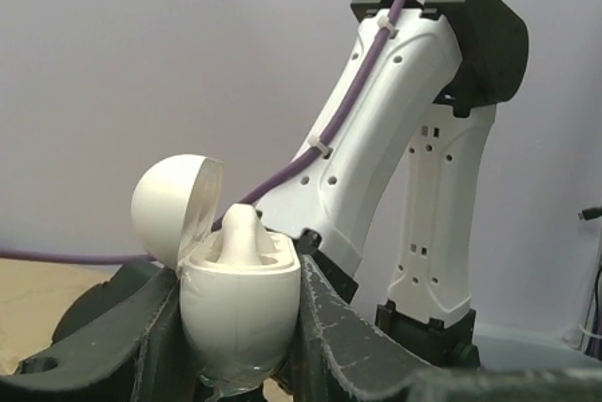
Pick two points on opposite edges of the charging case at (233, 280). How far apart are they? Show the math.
Real size ≈ 5.4 cm
Opposite edges: (178, 156), (274, 372)
Size in pixels = √((274 - 178)² + (372 - 156)²) = 236 px
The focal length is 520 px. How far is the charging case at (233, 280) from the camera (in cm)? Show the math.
Distance from the camera = focal length × real size / size in pixels = 520 × 5.4 / 236 = 11.9 cm
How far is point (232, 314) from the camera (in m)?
0.11
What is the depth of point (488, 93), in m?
0.39
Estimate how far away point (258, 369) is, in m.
0.12
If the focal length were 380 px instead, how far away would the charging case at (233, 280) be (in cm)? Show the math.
Distance from the camera = focal length × real size / size in pixels = 380 × 5.4 / 236 = 8.7 cm
